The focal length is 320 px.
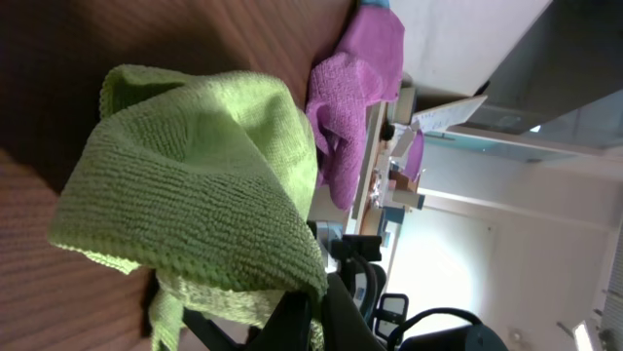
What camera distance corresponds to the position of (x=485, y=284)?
9.826 feet

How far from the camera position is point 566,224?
2784 mm

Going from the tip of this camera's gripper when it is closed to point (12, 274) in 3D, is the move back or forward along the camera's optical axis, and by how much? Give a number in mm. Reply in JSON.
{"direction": "forward", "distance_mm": 19}

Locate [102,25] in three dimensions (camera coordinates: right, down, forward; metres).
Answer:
(-0.085, -0.060, 0.125)

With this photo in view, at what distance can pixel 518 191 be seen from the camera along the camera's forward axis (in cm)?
283.7

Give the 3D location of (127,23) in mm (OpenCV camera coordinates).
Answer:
(-81, -66, 135)

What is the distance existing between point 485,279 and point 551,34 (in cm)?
270.9

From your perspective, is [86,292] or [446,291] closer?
[86,292]

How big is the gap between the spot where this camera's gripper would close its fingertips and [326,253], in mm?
143

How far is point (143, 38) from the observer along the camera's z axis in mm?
145

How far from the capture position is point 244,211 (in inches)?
3.47

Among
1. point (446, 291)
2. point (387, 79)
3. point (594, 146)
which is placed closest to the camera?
point (387, 79)

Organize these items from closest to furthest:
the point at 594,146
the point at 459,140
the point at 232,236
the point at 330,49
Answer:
the point at 232,236
the point at 330,49
the point at 594,146
the point at 459,140

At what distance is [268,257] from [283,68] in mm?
255

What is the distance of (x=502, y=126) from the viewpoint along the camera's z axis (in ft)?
6.366

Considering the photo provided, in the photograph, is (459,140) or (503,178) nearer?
(459,140)

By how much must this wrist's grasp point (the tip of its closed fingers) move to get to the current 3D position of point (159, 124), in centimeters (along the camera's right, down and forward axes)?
(-5.2, -5.1, 1.3)

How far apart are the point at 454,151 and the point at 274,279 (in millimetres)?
3130

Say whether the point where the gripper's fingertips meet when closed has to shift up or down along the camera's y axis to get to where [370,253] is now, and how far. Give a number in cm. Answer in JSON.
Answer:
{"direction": "down", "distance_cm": 2.5}

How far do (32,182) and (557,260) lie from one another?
3652 millimetres

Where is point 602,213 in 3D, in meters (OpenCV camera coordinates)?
(2.501, 0.322, 2.713)

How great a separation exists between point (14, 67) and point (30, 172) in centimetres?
3.6

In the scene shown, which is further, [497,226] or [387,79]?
[497,226]

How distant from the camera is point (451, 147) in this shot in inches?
114.66

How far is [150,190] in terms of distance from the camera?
0.086 meters

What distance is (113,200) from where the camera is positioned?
3.31 inches

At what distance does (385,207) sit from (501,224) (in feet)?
6.041
